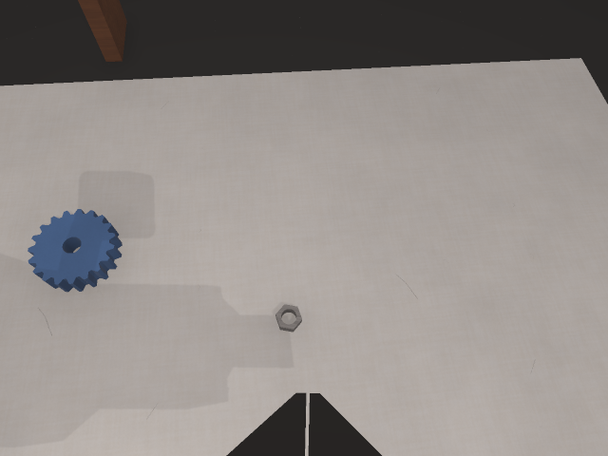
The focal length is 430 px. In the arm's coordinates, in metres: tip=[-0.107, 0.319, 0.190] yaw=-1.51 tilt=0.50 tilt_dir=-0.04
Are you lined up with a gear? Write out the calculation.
Gear: at (66, 241)
Spot straight below the gripper: (297, 430)
Error right in the image ≈ -0.135 m
Error up in the image ≈ 0.093 m
Image right, in the arm's axes = (cos(yaw), sin(yaw)) = (cos(-1.51), sin(-1.51)) = (0.061, -0.998)
Image up, in the arm's axes = (-sin(yaw), cos(yaw)) = (0.998, 0.061)
Move = error right × image right + error up × image up = -0.135 × (0.061, -0.998) + 0.093 × (0.998, 0.061) = (0.085, 0.140) m
Target = tip + move = (-0.107, 0.319) + (0.085, 0.140) = (-0.022, 0.459) m
Distance to move = √(0.085² + 0.140²) = 0.164 m
Lined up (within 0.02 m)? 0.164 ≥ 0.02, so no
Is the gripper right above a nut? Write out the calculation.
Nut: at (289, 310)
Spot straight below the gripper: (297, 430)
Error right in the image ≈ -0.006 m
Error up in the image ≈ 0.060 m
Image right, in the arm's axes = (cos(yaw), sin(yaw)) = (cos(-1.51), sin(-1.51)) = (0.061, -0.998)
Image up, in the arm's axes = (-sin(yaw), cos(yaw)) = (0.998, 0.061)
Move = error right × image right + error up × image up = -0.006 × (0.061, -0.998) + 0.060 × (0.998, 0.061) = (0.060, 0.010) m
Target = tip + move = (-0.107, 0.319) + (0.060, 0.010) = (-0.047, 0.329) m
Distance to move = √(0.060² + 0.010²) = 0.061 m
Lined up (within 0.02 m)? 0.061 ≥ 0.02, so no
